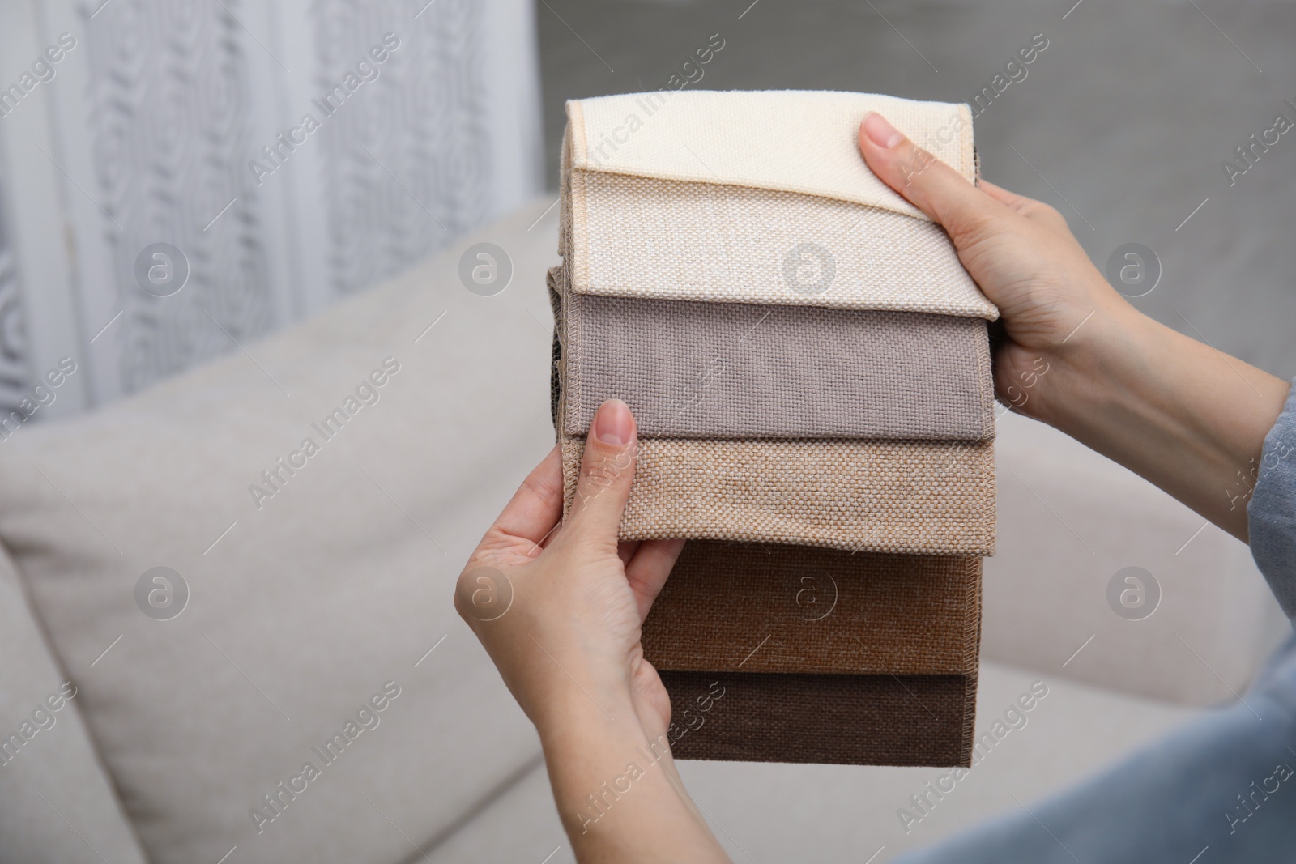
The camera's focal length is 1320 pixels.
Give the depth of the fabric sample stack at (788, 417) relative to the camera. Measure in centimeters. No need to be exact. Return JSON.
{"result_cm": 47}

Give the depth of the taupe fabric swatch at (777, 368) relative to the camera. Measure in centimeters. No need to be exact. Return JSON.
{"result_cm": 48}

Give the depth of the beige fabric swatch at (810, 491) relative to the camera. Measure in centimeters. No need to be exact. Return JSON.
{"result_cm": 47}

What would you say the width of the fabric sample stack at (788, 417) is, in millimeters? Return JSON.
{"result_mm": 160}

